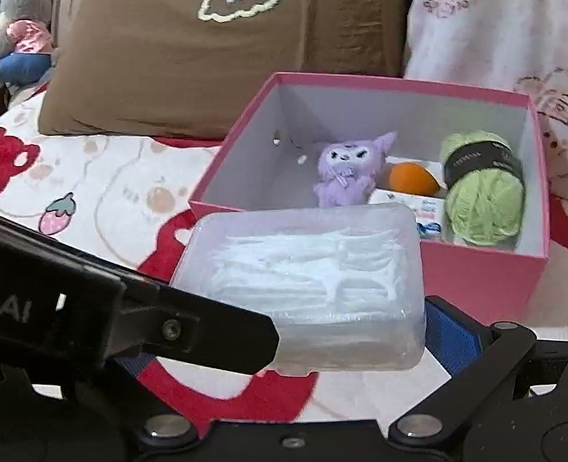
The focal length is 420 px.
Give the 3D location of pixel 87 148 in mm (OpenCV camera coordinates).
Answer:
(-321, -131, 636)

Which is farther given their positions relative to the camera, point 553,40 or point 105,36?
point 105,36

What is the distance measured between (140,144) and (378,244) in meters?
0.55

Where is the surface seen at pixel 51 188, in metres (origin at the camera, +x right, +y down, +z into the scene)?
(-0.355, -0.060, 0.582)

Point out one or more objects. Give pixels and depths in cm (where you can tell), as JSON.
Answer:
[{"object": "brown pillow", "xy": [236, 37], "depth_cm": 50.4}, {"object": "clear floss-pick box", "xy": [312, 285]}, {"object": "orange ball", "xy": [412, 177], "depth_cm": 42.5}, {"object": "purple plush", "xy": [348, 163], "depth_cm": 44.4}, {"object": "pink box", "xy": [482, 274], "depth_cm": 28.6}]

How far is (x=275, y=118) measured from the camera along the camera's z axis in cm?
48.0

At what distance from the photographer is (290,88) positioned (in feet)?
1.53

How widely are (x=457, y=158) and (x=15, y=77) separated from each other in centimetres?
118.2

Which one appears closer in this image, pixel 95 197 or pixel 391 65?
pixel 391 65

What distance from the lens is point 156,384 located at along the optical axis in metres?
0.35

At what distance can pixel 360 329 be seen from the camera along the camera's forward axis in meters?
0.12

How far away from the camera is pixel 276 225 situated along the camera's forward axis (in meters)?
0.14

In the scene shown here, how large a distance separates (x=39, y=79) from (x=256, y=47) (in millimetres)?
888

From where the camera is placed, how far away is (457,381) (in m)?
0.07

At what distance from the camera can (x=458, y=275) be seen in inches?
11.67

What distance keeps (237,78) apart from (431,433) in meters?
0.52

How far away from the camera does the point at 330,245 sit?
13.1cm

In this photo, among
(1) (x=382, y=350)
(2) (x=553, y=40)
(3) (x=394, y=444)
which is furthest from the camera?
(2) (x=553, y=40)
